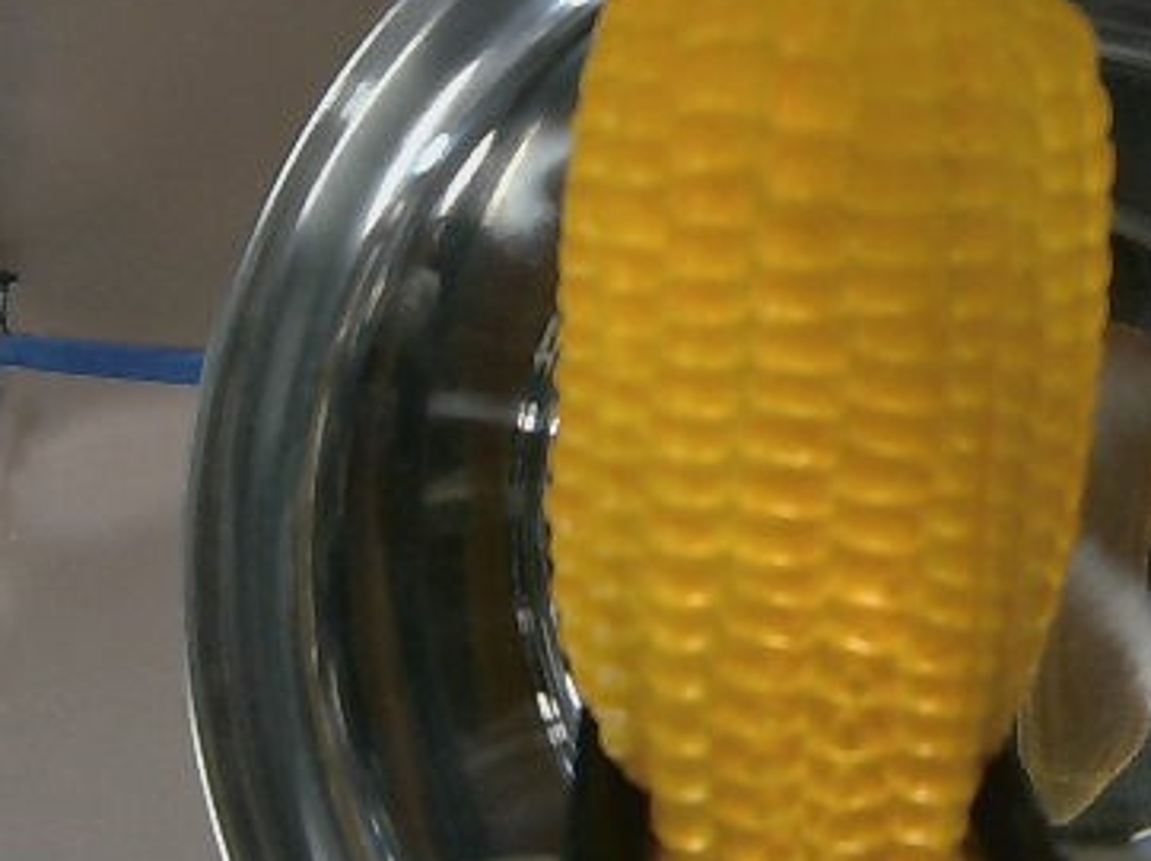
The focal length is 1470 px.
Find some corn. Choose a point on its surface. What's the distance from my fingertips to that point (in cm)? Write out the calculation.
Where the fingertips would meet: at (783, 793), depth ≈ 16.0 cm
Corn: at (834, 300), depth ≈ 12.9 cm
Ahead = object depth − fingertip depth = 12.9 − 16.0 = -3.1 cm
Right of the fingertips ≈ 0.2 cm
Down from the fingertips ≈ -5.5 cm
Straight-line distance = √(ahead² + right² + down²) = √((-3.1)² + 0.2² + (-5.5)²) = 6.3 cm
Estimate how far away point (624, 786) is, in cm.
13.8
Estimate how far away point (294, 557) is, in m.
0.269
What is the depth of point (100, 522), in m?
0.445
